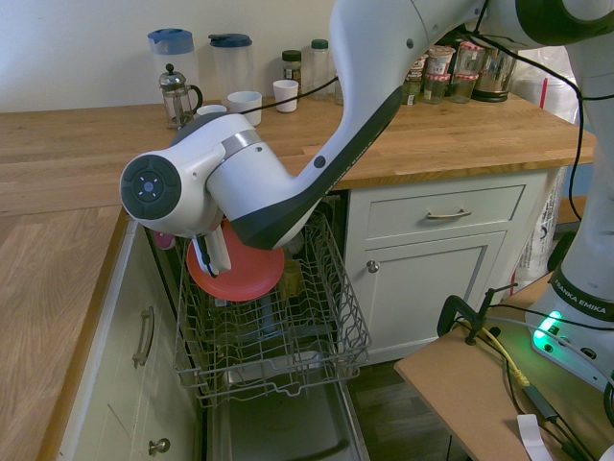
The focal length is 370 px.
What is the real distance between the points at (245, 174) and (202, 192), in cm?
6.1
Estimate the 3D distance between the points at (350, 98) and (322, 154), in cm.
6.5
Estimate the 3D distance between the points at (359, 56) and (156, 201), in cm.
25.7
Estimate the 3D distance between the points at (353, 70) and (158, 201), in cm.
24.4
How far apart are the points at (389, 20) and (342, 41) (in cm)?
4.8
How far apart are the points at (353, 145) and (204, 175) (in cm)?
17.2
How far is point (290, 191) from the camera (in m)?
0.426
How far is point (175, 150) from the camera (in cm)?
40.8
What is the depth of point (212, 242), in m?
0.565
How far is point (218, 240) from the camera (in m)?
0.602
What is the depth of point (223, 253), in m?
0.615
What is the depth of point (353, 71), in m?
0.379
